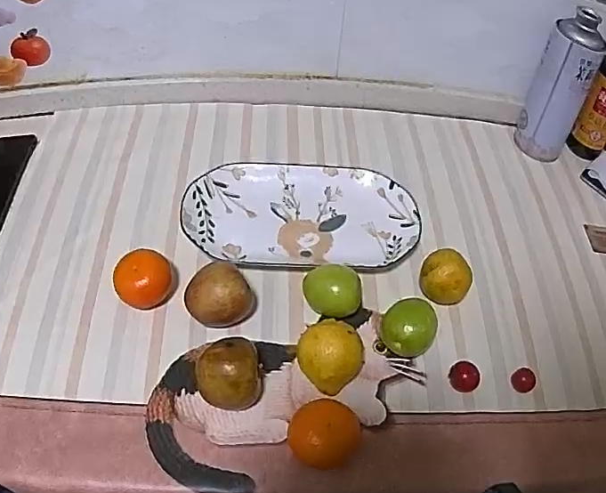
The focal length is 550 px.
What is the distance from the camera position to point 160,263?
21.52 inches

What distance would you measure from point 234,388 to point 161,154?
1.236ft

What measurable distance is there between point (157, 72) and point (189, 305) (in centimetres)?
40.1

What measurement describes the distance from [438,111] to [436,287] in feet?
1.166

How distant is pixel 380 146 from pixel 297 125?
12.0 centimetres

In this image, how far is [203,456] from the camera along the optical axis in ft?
1.517

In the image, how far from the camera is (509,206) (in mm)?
705

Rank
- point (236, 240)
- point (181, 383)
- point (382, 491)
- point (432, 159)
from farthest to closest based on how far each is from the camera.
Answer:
point (432, 159)
point (236, 240)
point (181, 383)
point (382, 491)

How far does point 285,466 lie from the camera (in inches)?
18.23

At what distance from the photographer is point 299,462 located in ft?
1.531

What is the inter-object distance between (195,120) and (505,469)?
0.600 meters

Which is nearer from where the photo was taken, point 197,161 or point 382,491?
point 382,491

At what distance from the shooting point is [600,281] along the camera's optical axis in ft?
2.103

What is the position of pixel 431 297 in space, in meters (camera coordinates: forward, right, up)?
(0.588, 0.141, -0.054)

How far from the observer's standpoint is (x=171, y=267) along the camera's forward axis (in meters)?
0.596

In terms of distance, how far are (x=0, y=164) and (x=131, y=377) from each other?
406 mm

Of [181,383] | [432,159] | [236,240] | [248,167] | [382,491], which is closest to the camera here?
[382,491]

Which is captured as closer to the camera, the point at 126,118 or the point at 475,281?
the point at 475,281

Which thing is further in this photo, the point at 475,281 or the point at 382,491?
the point at 475,281

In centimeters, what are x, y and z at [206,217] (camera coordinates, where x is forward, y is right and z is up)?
(63.2, -11.2, 3.5)

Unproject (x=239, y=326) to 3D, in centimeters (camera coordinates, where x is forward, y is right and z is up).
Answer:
(55.4, -6.5, -8.2)

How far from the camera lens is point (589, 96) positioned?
73.0 cm

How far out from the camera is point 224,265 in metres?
0.537
